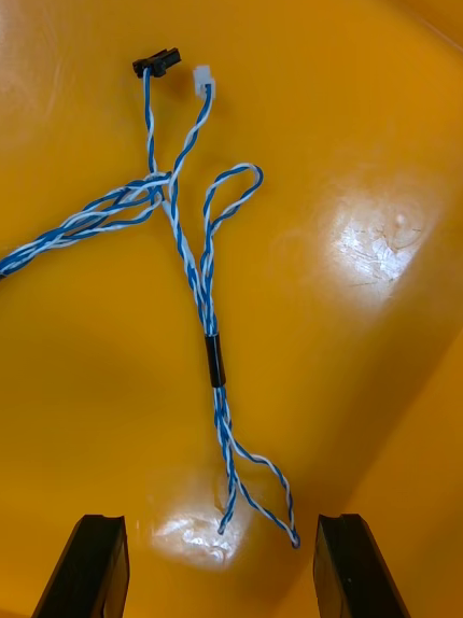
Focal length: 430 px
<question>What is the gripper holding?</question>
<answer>Nothing; its fingers are open.</answer>
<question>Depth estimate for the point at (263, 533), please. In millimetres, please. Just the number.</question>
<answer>180</answer>
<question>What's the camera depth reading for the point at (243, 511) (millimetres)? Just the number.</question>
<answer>175</answer>
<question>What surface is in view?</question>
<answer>It is a smooth, shiny yellow-orange surface with some scuff marks.</answer>
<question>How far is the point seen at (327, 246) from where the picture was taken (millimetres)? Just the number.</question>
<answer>151</answer>
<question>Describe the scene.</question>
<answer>A twisted blue-and-white cable lies on a glossy yellow-orange surface, bundled partway along with a black wrap. It has loops and two small connectors, one black and one white. Two dark gripper fingers are visible at the bottom of the view.</answer>
